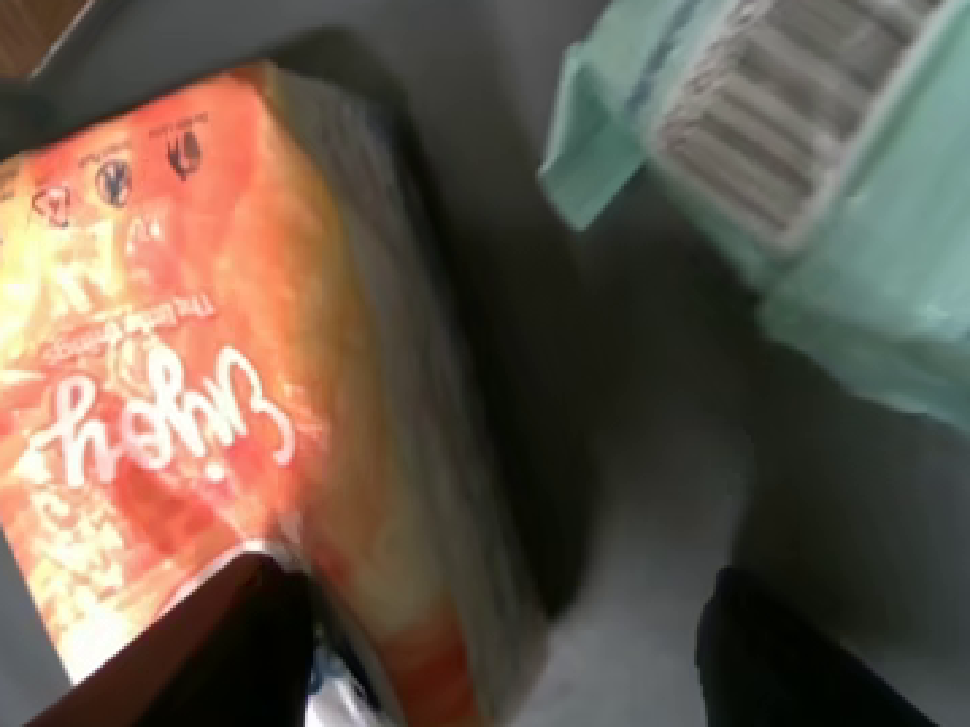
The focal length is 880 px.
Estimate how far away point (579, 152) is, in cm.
9.7
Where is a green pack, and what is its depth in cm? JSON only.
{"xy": [965, 63], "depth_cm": 7.1}
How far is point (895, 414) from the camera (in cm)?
9.6
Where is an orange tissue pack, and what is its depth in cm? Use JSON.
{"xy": [198, 347], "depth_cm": 8.6}
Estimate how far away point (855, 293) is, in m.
0.079
